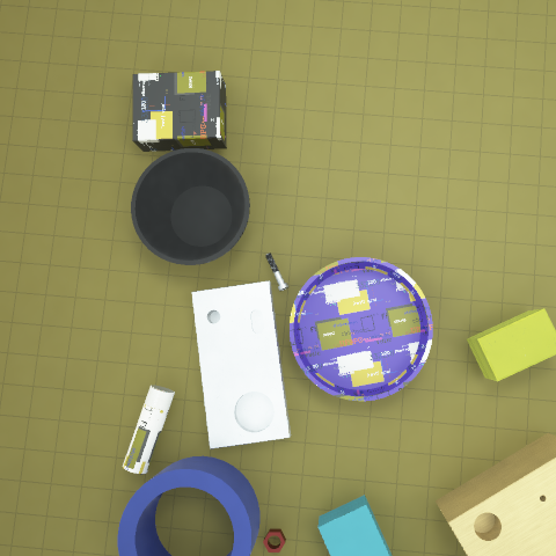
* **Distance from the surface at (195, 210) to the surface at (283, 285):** 105 mm
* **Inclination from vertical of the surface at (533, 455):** 0 degrees
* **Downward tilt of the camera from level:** 81 degrees
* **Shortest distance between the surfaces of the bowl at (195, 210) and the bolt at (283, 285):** 29 mm
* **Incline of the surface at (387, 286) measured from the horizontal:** 0 degrees
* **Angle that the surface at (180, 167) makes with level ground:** 67 degrees
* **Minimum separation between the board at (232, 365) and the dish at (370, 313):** 14 mm
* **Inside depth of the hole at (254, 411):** 9 mm
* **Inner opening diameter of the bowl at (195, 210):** 91 mm
